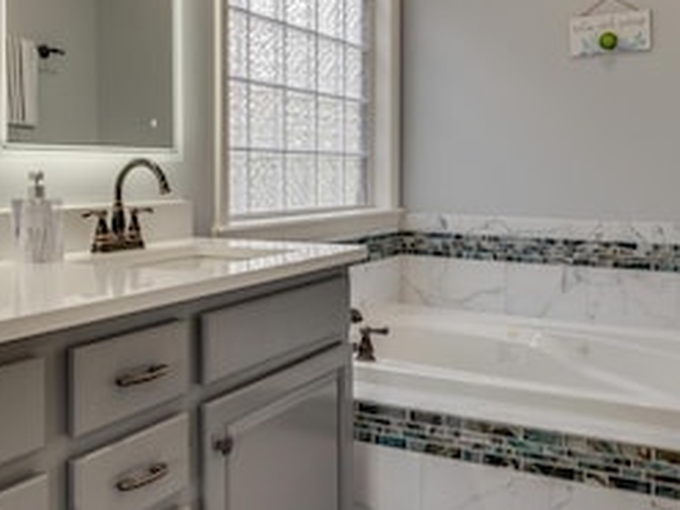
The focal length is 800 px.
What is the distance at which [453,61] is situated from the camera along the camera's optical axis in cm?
339

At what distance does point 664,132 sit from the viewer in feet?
9.97

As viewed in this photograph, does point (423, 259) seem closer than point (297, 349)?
No

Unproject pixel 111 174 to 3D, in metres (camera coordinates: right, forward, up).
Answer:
(-0.60, 2.06, 0.22)

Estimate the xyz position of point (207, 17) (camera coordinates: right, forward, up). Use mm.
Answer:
(-397, 2319, 711)

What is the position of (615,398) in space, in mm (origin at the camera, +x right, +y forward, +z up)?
(715, 2134, -364)

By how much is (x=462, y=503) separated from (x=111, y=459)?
1.23m

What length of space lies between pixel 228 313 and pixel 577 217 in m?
2.08

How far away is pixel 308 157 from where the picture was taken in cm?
314

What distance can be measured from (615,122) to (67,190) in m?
2.14

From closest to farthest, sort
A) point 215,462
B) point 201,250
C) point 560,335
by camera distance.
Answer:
point 215,462, point 201,250, point 560,335

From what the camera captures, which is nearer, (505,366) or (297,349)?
(297,349)

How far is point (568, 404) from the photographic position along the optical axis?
2160mm

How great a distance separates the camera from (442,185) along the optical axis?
3479 millimetres

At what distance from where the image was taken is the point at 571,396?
217 cm

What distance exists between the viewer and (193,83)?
7.50 feet

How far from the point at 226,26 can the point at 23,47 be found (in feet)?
2.50

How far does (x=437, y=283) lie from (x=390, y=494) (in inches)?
52.5

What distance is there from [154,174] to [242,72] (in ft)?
2.35

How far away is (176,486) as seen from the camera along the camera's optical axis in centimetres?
140

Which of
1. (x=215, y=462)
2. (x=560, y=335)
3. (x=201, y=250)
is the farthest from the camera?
(x=560, y=335)

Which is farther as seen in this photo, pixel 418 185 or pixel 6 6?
pixel 418 185

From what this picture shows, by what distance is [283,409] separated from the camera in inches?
66.6
